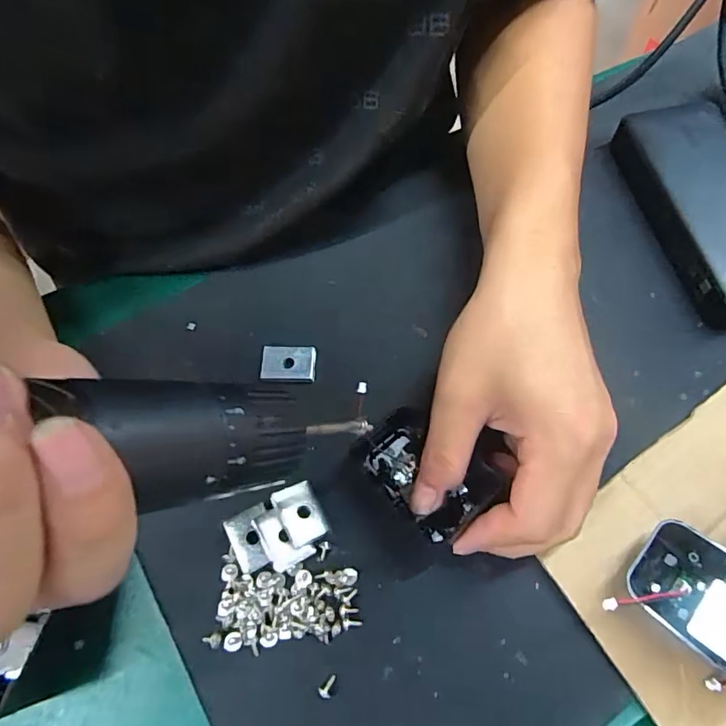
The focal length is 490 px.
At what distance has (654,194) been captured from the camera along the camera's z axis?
0.990 ft

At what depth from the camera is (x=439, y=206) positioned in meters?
0.313

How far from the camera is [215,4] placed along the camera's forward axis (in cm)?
18.9

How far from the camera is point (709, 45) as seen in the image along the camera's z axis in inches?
13.37

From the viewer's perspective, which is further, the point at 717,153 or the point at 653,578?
the point at 717,153

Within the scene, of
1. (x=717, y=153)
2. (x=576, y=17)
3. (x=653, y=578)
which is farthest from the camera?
(x=717, y=153)

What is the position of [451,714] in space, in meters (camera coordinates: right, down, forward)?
(0.039, 0.152, 0.206)

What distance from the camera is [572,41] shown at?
257mm

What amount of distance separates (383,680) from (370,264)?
0.734 ft

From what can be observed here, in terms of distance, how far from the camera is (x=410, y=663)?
21.6cm

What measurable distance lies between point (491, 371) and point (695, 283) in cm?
17.2

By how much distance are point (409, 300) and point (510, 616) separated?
0.591ft

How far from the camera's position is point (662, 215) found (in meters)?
0.296

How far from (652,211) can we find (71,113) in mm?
317

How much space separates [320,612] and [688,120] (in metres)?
0.373

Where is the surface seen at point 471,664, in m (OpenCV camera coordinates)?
(0.050, 0.136, 0.214)

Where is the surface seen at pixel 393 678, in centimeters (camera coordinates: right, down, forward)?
(1.5, 14.0, 21.5)

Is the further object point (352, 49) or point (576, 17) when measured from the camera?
point (576, 17)

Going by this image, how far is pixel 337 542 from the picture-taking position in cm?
24.1

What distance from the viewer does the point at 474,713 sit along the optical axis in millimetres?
206

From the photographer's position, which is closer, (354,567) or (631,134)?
(354,567)

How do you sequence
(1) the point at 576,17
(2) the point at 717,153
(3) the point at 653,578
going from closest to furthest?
1. (3) the point at 653,578
2. (1) the point at 576,17
3. (2) the point at 717,153

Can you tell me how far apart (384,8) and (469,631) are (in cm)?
27.2
